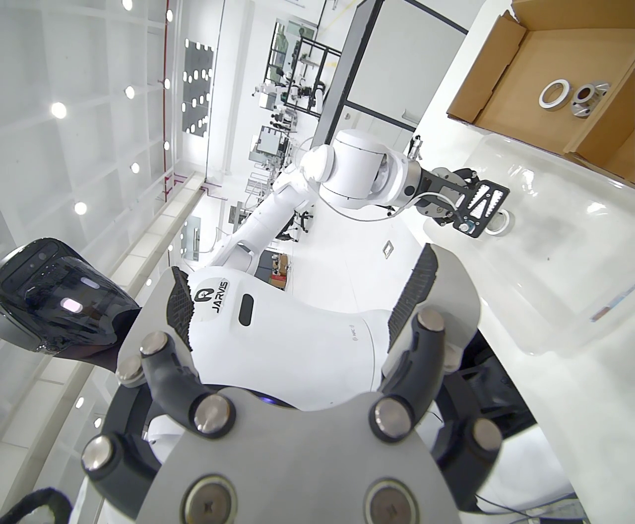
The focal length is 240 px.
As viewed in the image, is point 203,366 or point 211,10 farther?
point 211,10

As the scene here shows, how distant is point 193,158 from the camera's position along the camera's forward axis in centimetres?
570.2

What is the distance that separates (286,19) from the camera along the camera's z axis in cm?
406.0

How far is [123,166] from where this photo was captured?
4.339 metres

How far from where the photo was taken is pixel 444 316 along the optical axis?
0.075 metres

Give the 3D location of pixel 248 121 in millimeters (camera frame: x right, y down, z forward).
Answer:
(-1171, -2799, 4993)

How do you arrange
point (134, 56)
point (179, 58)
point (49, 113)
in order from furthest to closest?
point (179, 58), point (134, 56), point (49, 113)

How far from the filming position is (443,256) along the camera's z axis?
8.7 cm

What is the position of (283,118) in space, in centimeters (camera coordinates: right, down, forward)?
(-37.3, -242.6, 422.6)

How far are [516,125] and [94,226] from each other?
5.390m

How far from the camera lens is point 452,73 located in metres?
0.625

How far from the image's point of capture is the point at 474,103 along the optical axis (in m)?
0.498

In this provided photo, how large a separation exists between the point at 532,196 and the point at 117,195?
221.00 inches

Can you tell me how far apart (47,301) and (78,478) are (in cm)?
527.6

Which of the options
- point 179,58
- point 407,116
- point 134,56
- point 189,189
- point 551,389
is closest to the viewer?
point 551,389

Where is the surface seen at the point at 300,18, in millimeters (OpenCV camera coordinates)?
(-48, -4210, 4034)

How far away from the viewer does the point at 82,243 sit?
12.650 feet

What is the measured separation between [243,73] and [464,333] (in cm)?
585.1

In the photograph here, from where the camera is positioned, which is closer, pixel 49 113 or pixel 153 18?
pixel 49 113

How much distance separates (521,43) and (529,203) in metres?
0.359

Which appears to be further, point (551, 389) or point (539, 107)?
point (539, 107)

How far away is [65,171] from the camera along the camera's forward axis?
129.50 inches

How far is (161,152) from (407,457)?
650.9 cm
